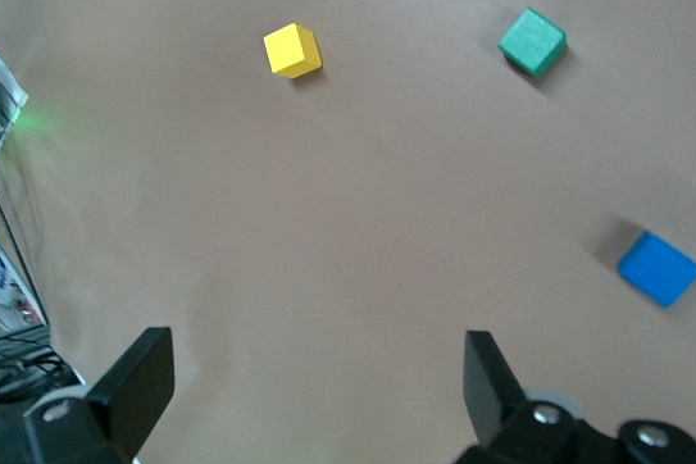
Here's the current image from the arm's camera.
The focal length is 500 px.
Is the cube at (292, 50) more than 100 millimetres in width?
(a) Yes (b) No
=> b
The block at (535, 41) stays where it is. Does the cube at (292, 50) need to be moved left or right to reach it?
(a) right (b) left
=> a
